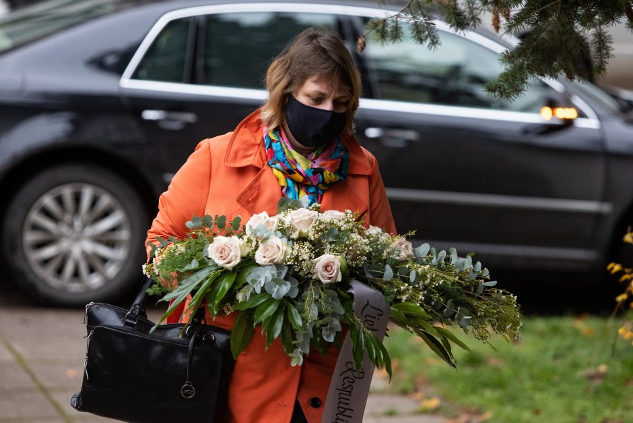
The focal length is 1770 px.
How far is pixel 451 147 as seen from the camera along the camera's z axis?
10.8 meters

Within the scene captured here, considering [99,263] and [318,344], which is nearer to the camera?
[318,344]

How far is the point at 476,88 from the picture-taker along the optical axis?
11.1 meters

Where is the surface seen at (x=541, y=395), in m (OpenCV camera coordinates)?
(1.16, 0.94, 9.11)

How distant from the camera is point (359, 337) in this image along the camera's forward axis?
446cm

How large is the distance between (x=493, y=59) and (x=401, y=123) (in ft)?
2.56

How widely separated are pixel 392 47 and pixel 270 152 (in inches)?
232

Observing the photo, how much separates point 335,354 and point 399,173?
5.73 m

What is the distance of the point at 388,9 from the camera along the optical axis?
35.0 feet

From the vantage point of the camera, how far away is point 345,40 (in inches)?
435

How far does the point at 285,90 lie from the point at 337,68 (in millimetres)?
217

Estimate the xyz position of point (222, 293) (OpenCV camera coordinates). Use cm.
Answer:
(-23, 20, 441)

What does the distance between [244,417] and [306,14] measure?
632cm

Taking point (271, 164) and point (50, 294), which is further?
point (50, 294)

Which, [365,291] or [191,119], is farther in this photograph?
[191,119]

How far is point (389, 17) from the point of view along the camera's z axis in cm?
610

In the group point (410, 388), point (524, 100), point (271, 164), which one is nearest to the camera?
point (271, 164)

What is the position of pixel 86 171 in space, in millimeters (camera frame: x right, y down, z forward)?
(-1350, -237, 10391)

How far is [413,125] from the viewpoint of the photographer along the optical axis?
10781 mm

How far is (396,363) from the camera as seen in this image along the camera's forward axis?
33.2ft

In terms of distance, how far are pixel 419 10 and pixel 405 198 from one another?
4.93 m

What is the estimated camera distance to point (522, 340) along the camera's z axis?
10.9 metres

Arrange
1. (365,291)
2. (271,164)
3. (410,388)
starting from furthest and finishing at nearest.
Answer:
(410,388)
(271,164)
(365,291)
